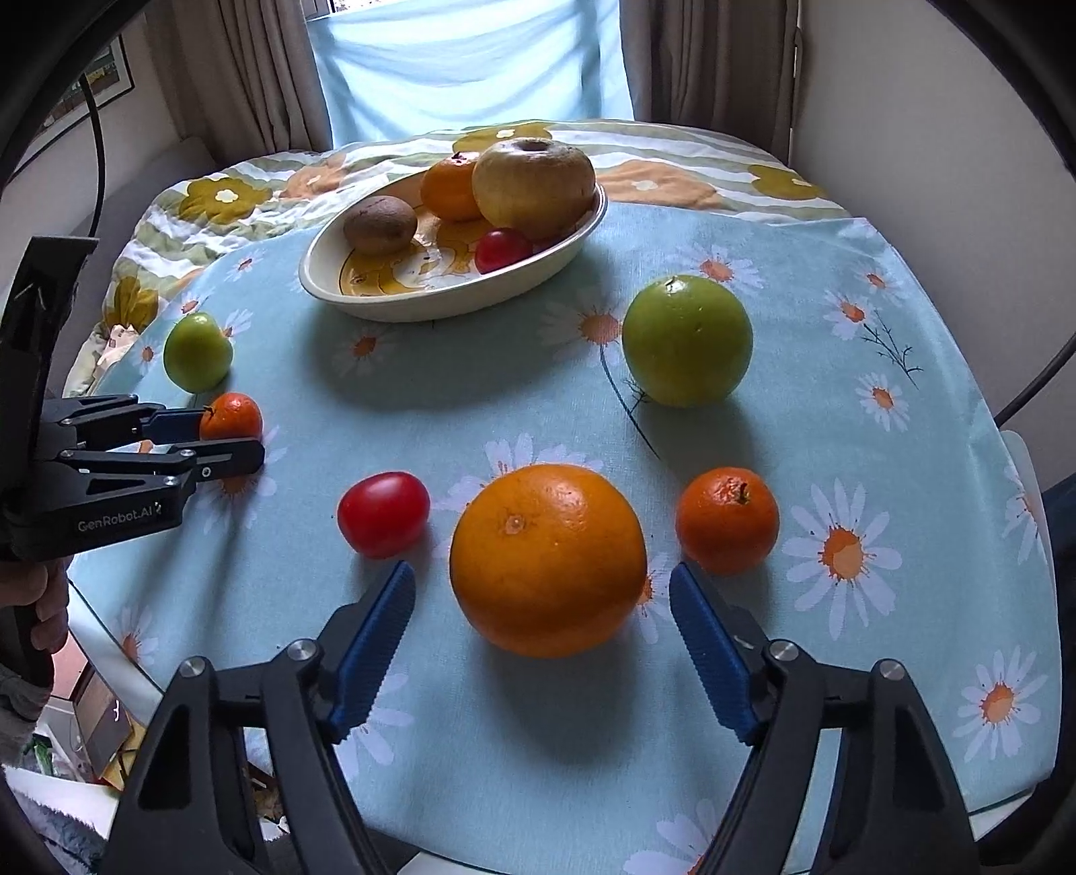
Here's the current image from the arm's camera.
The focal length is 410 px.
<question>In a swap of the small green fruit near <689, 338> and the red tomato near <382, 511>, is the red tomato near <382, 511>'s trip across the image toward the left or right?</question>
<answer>right</answer>
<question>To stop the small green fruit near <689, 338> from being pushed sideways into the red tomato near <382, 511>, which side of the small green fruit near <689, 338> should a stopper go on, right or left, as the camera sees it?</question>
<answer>left</answer>
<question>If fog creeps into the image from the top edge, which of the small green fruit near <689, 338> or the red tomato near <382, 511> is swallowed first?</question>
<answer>the small green fruit</answer>
